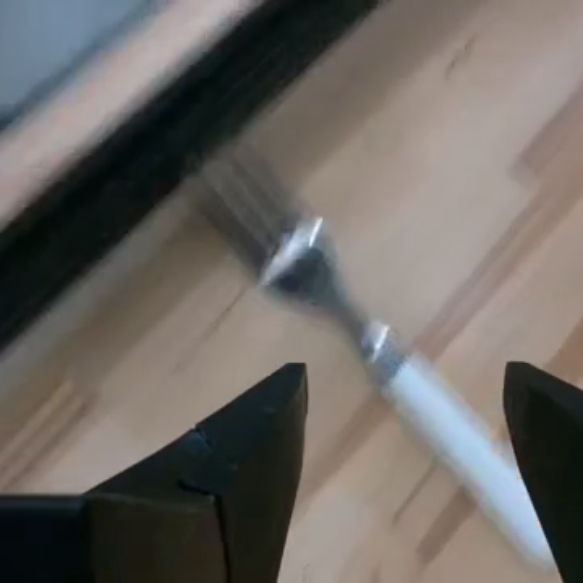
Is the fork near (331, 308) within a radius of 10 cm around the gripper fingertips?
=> yes
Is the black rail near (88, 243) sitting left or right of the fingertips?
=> left
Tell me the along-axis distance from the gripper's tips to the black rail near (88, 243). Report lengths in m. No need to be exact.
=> roughly 0.04 m
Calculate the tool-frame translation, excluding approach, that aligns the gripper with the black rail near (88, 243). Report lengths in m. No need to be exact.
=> left: 0.09 m and up: 0.02 m
